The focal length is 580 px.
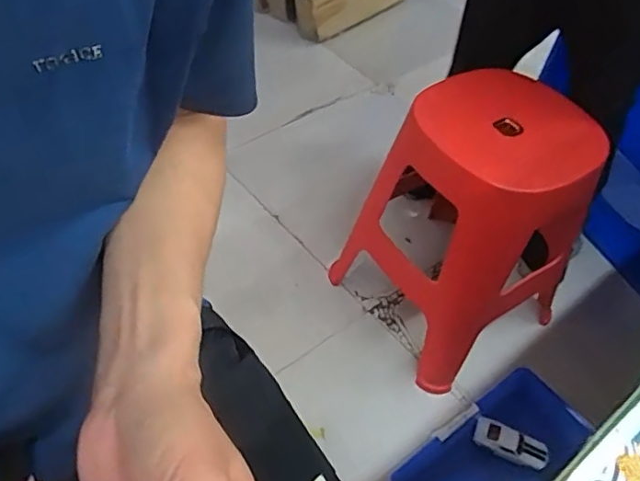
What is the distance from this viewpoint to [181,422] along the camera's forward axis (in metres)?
0.26

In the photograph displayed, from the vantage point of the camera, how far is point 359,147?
1817mm

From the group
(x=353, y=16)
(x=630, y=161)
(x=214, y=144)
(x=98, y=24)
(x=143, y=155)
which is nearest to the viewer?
(x=98, y=24)

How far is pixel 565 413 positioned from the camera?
3.500 feet

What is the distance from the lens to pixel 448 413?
1139mm

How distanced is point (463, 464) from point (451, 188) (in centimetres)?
50.1

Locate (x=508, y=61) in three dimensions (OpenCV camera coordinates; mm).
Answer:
(375, -356, 1160)

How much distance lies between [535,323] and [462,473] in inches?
16.42

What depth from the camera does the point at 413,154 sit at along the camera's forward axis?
968 millimetres

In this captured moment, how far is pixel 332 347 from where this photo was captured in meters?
1.24

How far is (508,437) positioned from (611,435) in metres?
0.80

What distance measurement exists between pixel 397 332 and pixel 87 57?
41.92 inches

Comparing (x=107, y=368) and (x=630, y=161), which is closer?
(x=107, y=368)

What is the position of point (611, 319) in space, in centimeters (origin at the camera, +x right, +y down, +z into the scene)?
(63.4, 17.2, 126.3)

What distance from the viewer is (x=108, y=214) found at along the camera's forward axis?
1.170 ft

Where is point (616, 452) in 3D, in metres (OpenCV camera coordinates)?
(0.163, 0.116, 0.318)

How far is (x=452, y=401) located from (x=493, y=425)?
9.5 cm

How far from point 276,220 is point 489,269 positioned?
1.924ft

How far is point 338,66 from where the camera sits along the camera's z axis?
188.7cm

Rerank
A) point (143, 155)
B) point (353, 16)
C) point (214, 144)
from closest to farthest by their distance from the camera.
point (143, 155) → point (214, 144) → point (353, 16)

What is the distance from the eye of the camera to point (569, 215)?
3.775ft

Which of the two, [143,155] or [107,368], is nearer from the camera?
[107,368]
